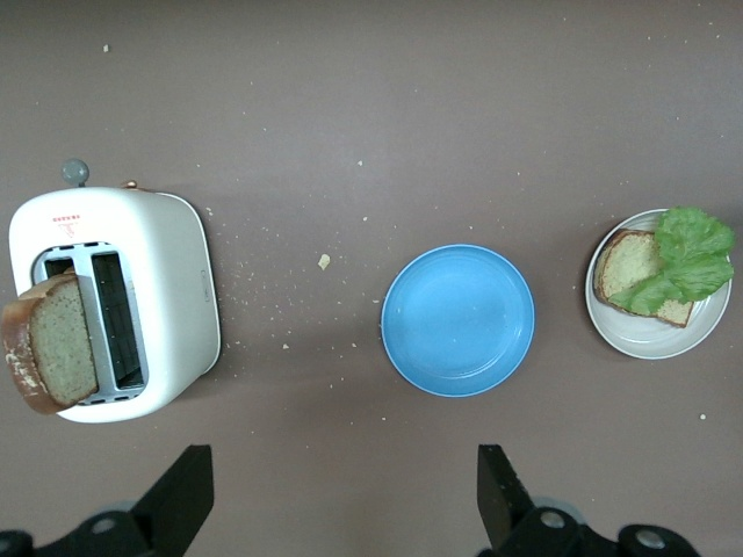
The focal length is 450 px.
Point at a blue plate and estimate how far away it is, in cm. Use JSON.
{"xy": [457, 319], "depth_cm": 59.6}
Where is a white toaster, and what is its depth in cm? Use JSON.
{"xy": [139, 291], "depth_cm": 41.3}
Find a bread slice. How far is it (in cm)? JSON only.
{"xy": [52, 354], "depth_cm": 36.4}
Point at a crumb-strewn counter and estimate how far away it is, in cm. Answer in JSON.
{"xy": [348, 128], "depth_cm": 56.4}
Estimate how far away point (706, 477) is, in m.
0.65
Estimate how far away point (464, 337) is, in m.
0.60
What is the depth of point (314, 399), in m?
0.60
